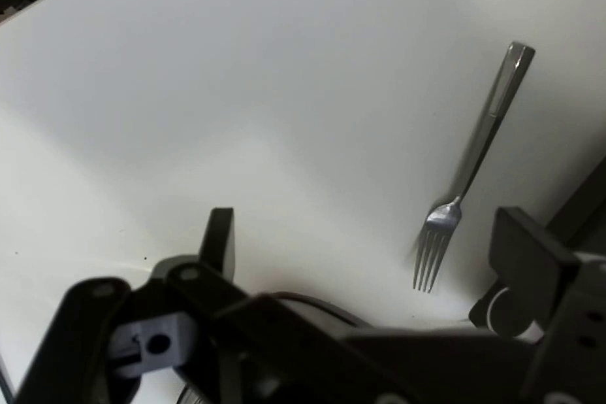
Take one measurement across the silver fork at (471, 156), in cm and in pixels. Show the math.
Physical size ≈ 21.3 cm
Edge pixels: (414, 287), (520, 44)
Size in the image = √((520 - 414)² + (287 - 44)²) = 265 px
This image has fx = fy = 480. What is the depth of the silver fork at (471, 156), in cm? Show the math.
Distance from the camera = focal length · physical size / size in the image = 480 · 21.3 / 265 = 38.6 cm
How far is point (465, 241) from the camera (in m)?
0.407
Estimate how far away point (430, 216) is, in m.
0.400
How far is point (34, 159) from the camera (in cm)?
37.6
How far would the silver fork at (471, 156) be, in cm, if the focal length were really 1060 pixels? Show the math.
Distance from the camera = focal length · physical size / size in the image = 1060 · 21.3 / 265 = 85.2 cm
